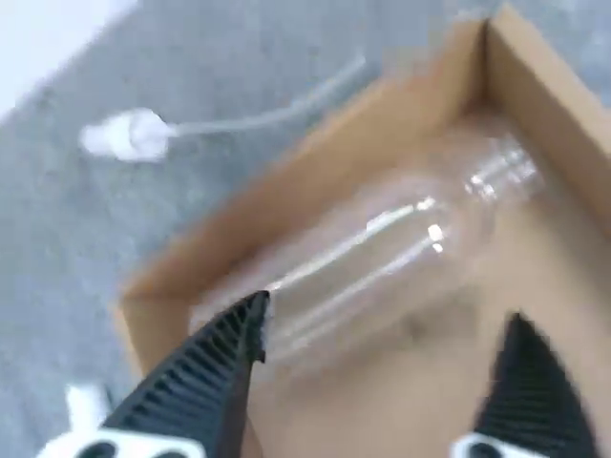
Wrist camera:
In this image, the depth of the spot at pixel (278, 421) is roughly 205 mm.
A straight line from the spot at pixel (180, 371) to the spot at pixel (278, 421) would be 129 mm long.
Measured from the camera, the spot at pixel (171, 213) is 234 mm away.
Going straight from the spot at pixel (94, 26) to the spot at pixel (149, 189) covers 105 mm.
